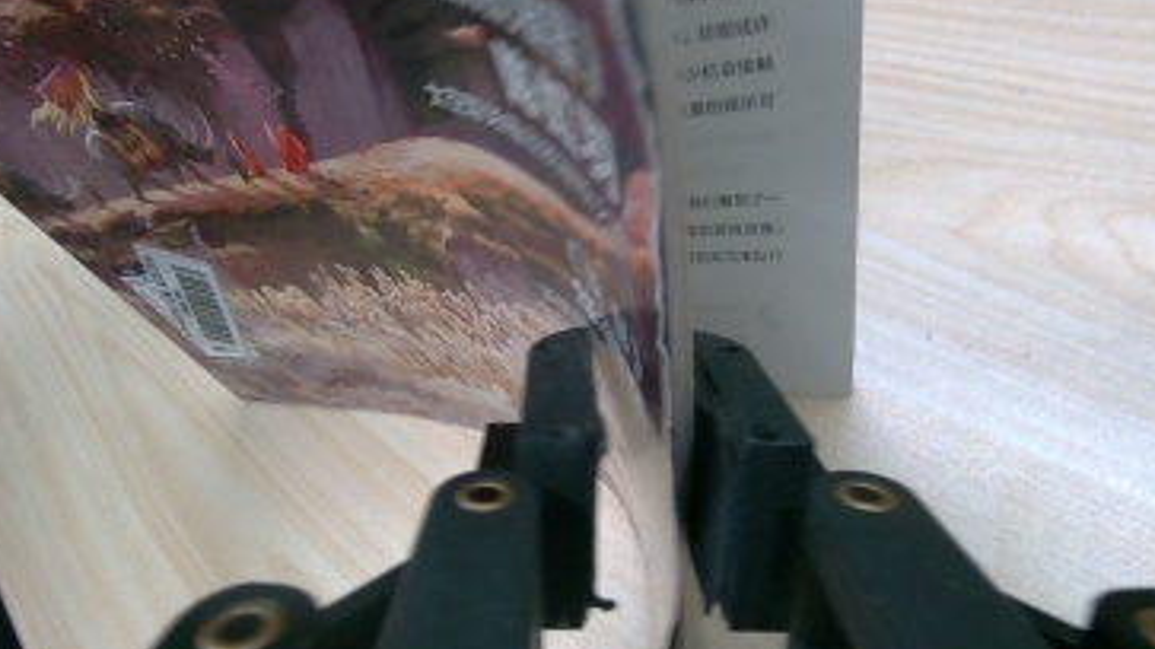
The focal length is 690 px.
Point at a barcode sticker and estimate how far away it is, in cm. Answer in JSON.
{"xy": [176, 284], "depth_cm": 17.5}
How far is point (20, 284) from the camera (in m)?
0.308
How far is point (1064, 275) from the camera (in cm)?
16.4
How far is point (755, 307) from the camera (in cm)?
14.7
